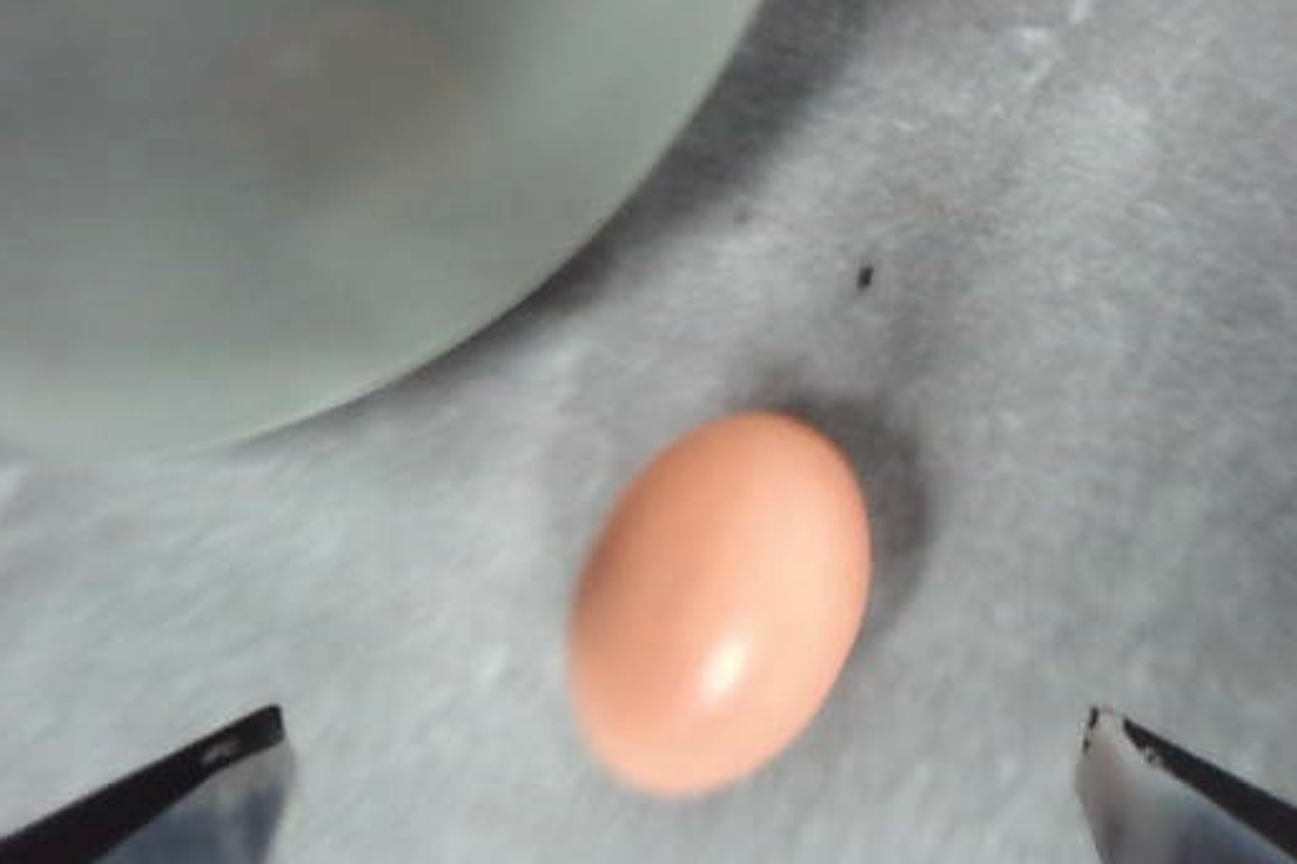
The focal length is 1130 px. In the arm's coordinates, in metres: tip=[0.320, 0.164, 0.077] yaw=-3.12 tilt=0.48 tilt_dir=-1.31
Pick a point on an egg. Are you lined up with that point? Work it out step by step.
Egg: pixel (719, 603)
Where the gripper would land: (715, 717)
Error right in the picture: about 0.000 m
Error up in the picture: about 0.017 m
Picture right, in the arm's axes = (cos(yaw), sin(yaw)) = (cos(-3.12), sin(-3.12)) = (-1.000, -0.022)
Picture up, in the arm's axes = (-sin(yaw), cos(yaw)) = (0.022, -1.000)
Move = error right * picture right + error up * picture up = 0.000 * (-1.000, -0.022) + 0.017 * (0.022, -1.000) = (0.000, -0.017) m
Target = tip + move = (0.320, 0.164) + (0.000, -0.017) = (0.320, 0.147) m
Length of the move = sqrt(0.000^2 + (-0.017)^2) = 0.017 m
Lined up (within 0.02 m)? 0.017 < 0.02, so yes
